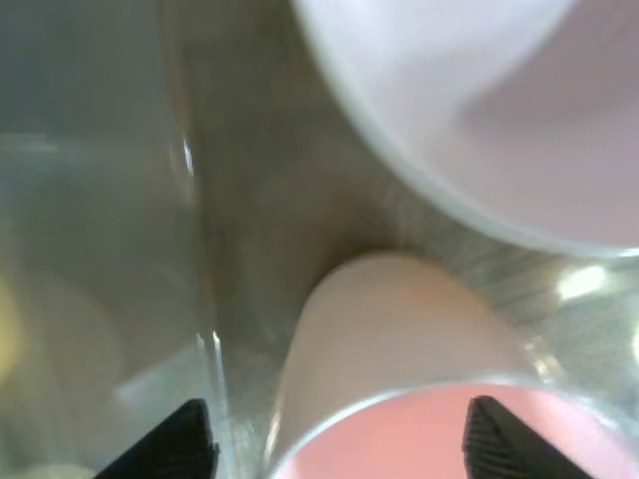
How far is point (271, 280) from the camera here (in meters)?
0.17

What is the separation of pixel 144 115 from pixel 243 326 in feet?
0.24

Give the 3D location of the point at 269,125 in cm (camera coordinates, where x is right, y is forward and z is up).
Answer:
(-1.4, 15.0, 3.4)

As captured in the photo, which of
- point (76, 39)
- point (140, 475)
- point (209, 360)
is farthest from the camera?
point (209, 360)

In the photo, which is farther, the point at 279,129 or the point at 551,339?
the point at 551,339

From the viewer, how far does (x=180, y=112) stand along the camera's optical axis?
0.487 feet

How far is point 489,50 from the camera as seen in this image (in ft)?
0.41

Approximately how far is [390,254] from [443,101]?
0.06 meters

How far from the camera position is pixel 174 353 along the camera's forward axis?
0.17 m

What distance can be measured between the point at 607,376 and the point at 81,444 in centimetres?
19.8

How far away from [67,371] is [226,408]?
0.183ft

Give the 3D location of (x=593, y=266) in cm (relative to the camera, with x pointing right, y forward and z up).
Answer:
(9.5, 16.8, -0.9)

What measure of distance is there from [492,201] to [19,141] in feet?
0.44

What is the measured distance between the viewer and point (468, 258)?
0.544ft

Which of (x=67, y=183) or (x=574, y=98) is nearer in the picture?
(x=574, y=98)

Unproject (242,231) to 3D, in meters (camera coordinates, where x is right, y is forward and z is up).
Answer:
(-0.024, 0.161, 0.003)

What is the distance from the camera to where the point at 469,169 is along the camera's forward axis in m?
0.11

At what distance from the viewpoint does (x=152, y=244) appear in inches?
6.36

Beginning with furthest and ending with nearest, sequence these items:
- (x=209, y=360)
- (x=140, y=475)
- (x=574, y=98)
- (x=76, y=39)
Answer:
(x=209, y=360)
(x=76, y=39)
(x=574, y=98)
(x=140, y=475)

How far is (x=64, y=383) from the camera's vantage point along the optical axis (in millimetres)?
178

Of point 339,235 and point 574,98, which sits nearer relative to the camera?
point 574,98

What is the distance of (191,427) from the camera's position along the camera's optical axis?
83 millimetres

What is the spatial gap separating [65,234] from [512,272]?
14.5 centimetres
